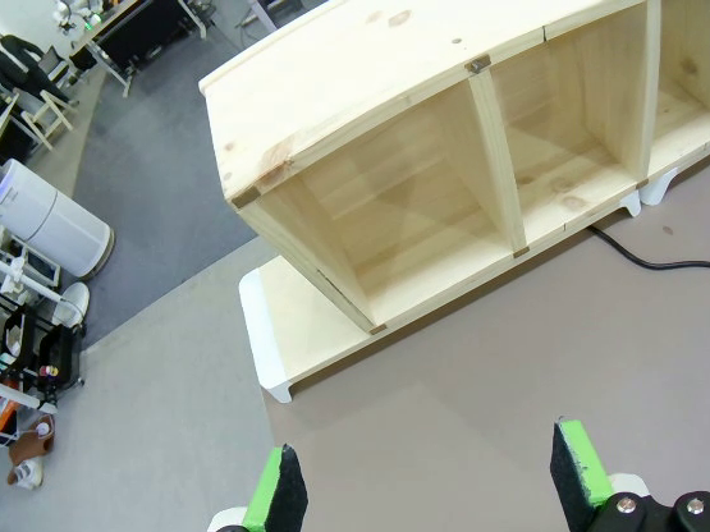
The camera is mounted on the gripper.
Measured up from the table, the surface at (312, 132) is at 33.8 centimeters.
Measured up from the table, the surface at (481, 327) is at 0.0 centimeters.
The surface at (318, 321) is 4.8 centimeters above the table.
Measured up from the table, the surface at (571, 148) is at 6.9 centimeters.
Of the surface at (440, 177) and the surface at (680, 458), the surface at (440, 177) is higher.
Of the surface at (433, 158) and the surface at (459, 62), the surface at (433, 158) is lower.
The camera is 53.4 centimeters above the table.
